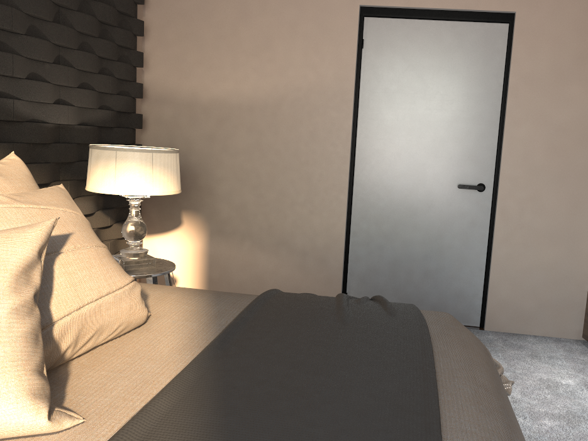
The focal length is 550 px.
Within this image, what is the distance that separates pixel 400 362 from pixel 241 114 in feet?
8.80

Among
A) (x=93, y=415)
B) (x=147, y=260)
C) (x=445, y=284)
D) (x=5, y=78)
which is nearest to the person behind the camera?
(x=93, y=415)

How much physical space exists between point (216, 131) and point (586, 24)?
2.51 metres

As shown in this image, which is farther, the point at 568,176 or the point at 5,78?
the point at 568,176

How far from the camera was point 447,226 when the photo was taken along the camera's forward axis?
366 cm

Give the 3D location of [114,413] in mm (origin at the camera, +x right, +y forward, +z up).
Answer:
(-368, 1210, -399)

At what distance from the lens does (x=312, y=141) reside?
3747 millimetres

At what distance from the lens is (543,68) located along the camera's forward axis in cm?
334

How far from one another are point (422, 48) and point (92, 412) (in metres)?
3.06

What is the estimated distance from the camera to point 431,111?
359 cm

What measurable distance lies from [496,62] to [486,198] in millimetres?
889

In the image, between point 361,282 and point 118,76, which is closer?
point 118,76

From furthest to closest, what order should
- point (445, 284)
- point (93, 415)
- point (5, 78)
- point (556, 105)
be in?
point (445, 284)
point (556, 105)
point (5, 78)
point (93, 415)

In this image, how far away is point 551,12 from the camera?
3.29 m

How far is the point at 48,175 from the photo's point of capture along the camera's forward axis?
9.70 feet

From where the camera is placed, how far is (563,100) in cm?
333

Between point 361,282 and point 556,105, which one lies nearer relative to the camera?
point 556,105

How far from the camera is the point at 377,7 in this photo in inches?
141

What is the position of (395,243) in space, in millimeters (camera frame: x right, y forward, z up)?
(695, 3759, -156)

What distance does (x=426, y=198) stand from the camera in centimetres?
367

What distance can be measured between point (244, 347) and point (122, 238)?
2477 mm

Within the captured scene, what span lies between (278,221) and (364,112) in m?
0.95

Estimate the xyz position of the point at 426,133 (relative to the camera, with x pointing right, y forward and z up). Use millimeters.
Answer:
(880, 3615, 581)
